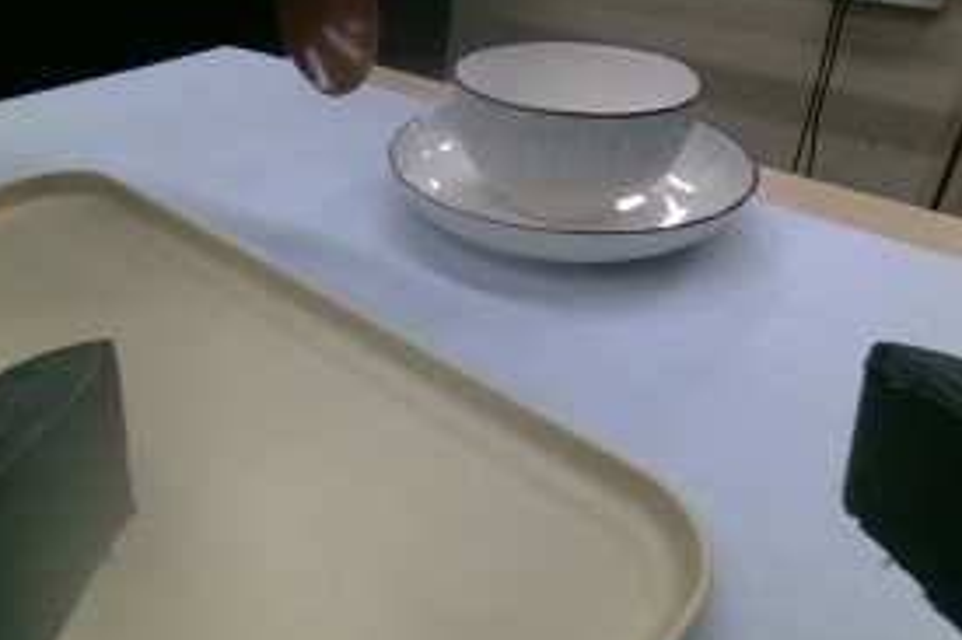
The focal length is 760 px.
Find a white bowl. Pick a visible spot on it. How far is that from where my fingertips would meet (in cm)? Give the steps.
Where the fingertips would meet: at (478, 376), depth ≈ 11.2 cm
White bowl: at (575, 117), depth ≈ 30.7 cm
Ahead = object depth - fingertip depth = 30.7 - 11.2 = 19.5 cm
Right of the fingertips ≈ 5.5 cm
Down from the fingertips ≈ -9.0 cm
Straight-line distance = sqrt(ahead^2 + right^2 + down^2) = sqrt(19.5^2 + 5.5^2 + (-9.0)^2) = 22.2 cm
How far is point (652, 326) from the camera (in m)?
0.307
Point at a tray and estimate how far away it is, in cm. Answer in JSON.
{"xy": [400, 568], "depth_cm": 20.6}
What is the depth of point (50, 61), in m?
0.894
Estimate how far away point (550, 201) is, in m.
0.346
